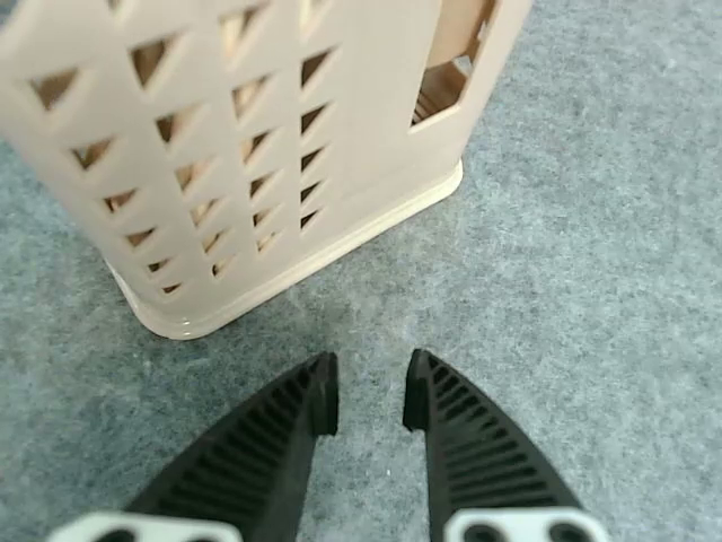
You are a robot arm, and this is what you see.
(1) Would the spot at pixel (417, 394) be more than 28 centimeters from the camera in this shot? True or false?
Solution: False
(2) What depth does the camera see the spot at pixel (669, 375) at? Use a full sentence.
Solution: The range from the camera to the spot at pixel (669, 375) is 19 centimeters.
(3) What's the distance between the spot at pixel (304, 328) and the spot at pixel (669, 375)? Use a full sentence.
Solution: The spot at pixel (304, 328) and the spot at pixel (669, 375) are 13 centimeters apart.
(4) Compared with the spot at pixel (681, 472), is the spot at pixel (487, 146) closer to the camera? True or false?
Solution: False
